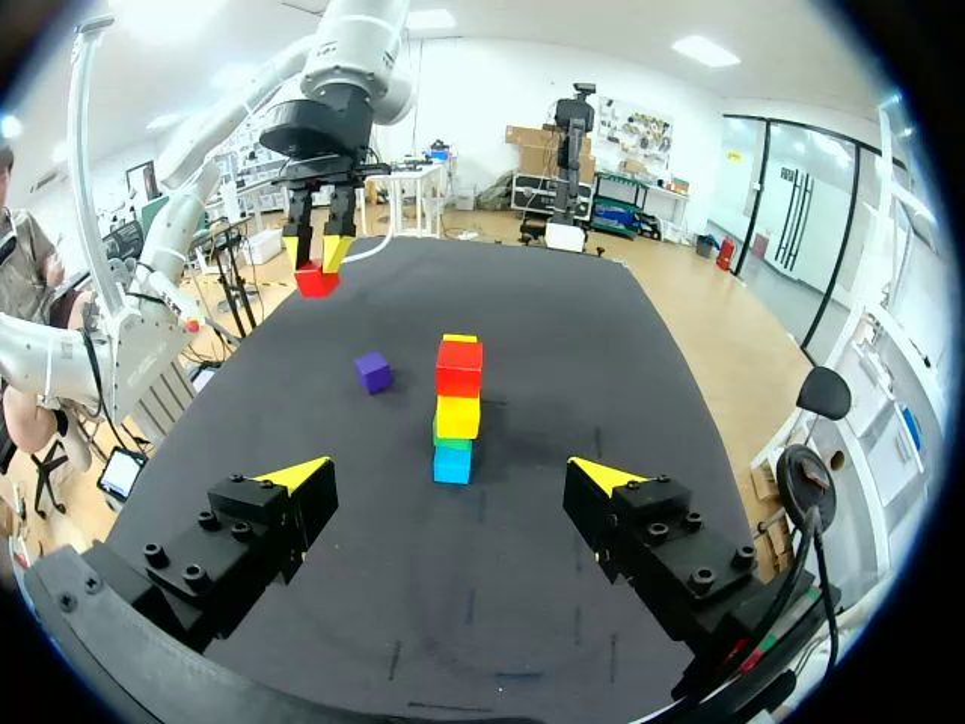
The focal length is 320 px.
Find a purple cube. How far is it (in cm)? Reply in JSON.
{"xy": [373, 370], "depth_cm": 33.4}
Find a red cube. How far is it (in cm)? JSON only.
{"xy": [460, 358], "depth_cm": 22.0}
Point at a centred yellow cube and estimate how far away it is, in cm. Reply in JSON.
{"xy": [457, 414], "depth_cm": 22.6}
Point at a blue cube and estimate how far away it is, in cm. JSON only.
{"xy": [450, 466], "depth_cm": 25.6}
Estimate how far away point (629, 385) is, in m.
0.367
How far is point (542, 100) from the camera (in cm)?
282.4
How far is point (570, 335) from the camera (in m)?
0.446
